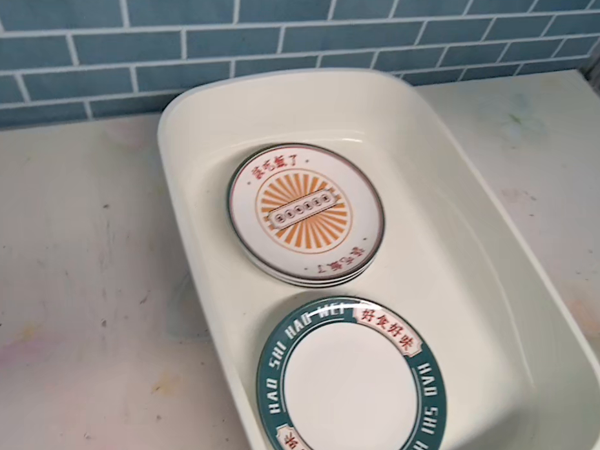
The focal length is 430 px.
Depth to the point at (x=496, y=183), please. Answer in centimeters. Answer: That's 64.1 cm.
How much distance separates the camera from the point at (x=577, y=221)? Answer in centimeters. Answer: Roughly 63.5 cm from the viewpoint.
How far do you reckon the point at (x=415, y=318) is from the point at (x=367, y=102)? Answer in centimeters. Answer: Somewhere around 25.9 cm.
The point at (x=367, y=102) and the point at (x=22, y=350): which one is nearer to the camera? Answer: Should be the point at (x=22, y=350).
Based on this photo, what's the distance between the point at (x=496, y=183) and the point at (x=439, y=179)? Answer in centimeters. Answer: About 16.5 cm apart.
